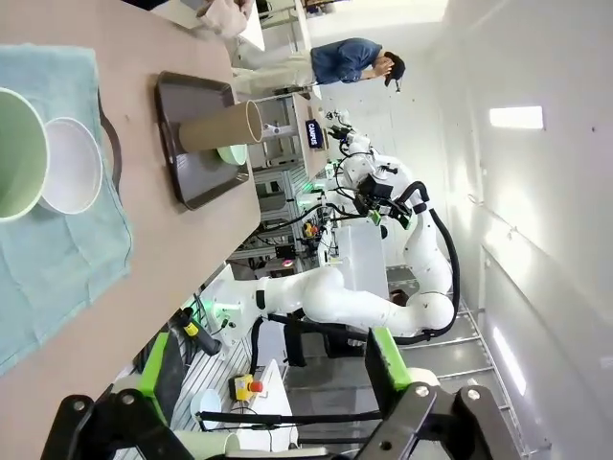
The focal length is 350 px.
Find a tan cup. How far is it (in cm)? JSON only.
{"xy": [235, 125], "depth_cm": 63.2}
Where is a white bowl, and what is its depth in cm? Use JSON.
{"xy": [73, 182], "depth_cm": 36.8}
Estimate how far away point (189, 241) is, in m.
0.689
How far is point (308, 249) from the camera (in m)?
2.918
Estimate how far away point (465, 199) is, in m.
4.263
